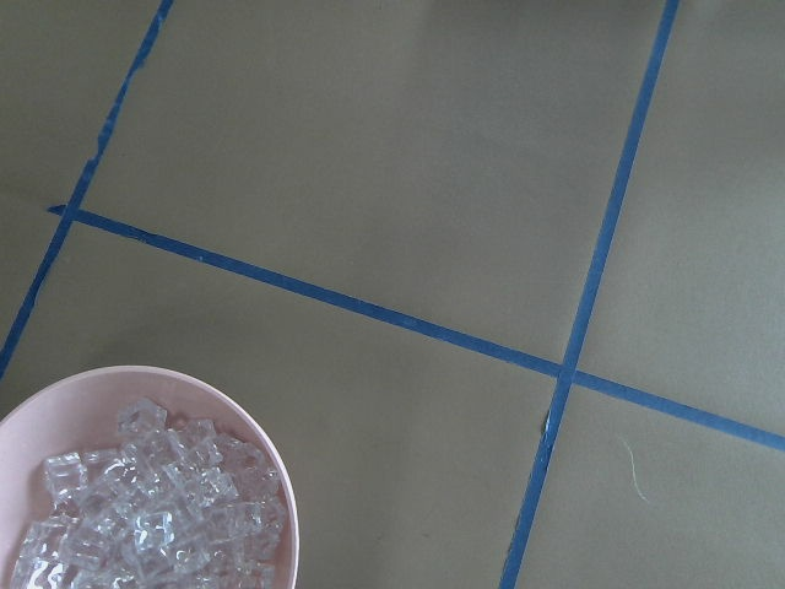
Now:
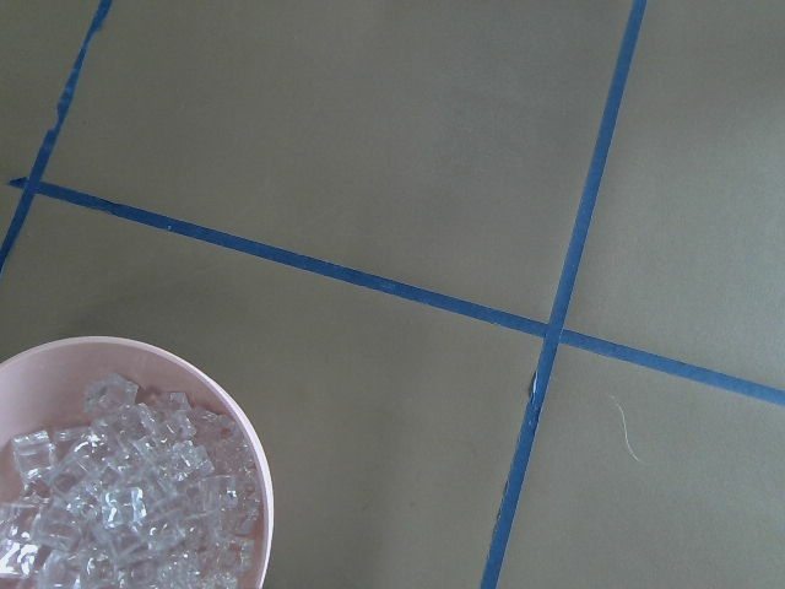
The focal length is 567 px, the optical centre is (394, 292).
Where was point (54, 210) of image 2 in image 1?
[91, 237]
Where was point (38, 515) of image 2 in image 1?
[66, 535]
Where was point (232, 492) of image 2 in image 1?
[256, 519]
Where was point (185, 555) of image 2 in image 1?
[208, 578]
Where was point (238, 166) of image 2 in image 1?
[269, 202]
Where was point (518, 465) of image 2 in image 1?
[529, 501]
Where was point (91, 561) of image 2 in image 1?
[116, 581]
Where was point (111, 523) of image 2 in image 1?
[141, 546]
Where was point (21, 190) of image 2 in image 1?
[59, 217]
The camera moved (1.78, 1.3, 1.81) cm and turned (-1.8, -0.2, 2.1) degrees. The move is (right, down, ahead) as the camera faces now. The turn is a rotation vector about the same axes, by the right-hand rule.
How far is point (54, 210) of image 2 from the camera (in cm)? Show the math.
In image 1: (91, 237)
Lens distortion: small
Corrected for the turn = (91, 237) rotated by (1.8, 0.2, -2.1) degrees = (90, 230)
Parallax in x = 90 - 54 = 36 px
Pixels from centre = 90 - 394 = -304 px
Depth = (focal length * move right - pixels from centre * move ahead) / parallax = (567 * 1.78 - (-304) * 1.81) / 36 = (1009.26 - (-550.24)) / 36 = 1559.5 / 36 = 43.3 cm
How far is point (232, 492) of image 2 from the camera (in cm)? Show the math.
In image 1: (256, 519)
Lens distortion: small
Corrected for the turn = (256, 519) rotated by (1.8, 0.2, -2.1) degrees = (268, 503)
Parallax in x = 268 - 232 = 36 px
Pixels from centre = 268 - 394 = -126 px
Depth = (focal length * move right - pixels from centre * move ahead) / parallax = (567 * 1.78 - (-126) * 1.81) / 36 = (1009.26 - (-228.06)) / 36 = 1237.32 / 36 = 34.4 cm
